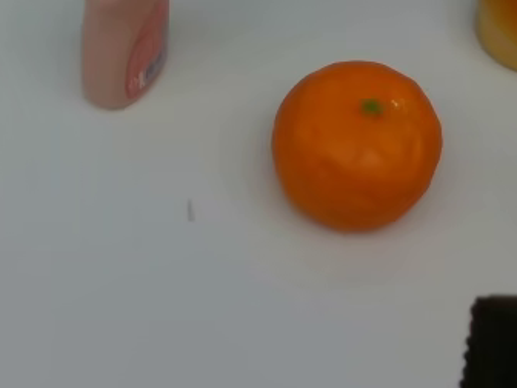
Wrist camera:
The real width of the orange is roughly 7 cm.
